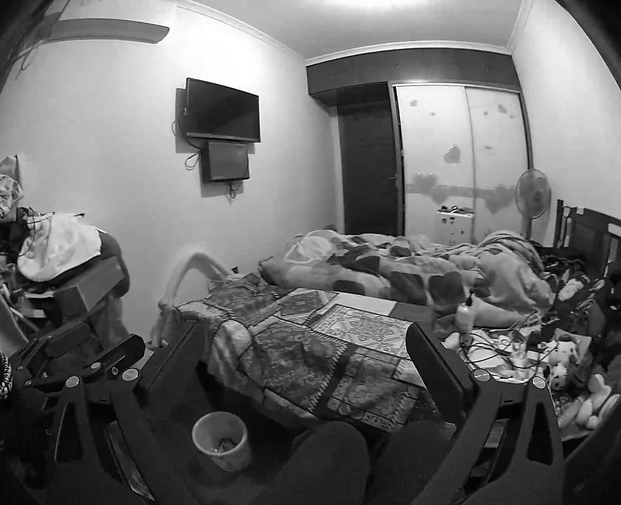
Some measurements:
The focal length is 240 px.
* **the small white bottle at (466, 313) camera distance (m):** 0.64
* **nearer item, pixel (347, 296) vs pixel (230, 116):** pixel (347, 296)
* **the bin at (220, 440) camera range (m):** 0.67
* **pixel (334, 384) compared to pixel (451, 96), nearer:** pixel (334, 384)
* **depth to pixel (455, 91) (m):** 1.66
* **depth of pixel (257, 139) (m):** 1.75
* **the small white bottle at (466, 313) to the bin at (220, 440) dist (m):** 0.99
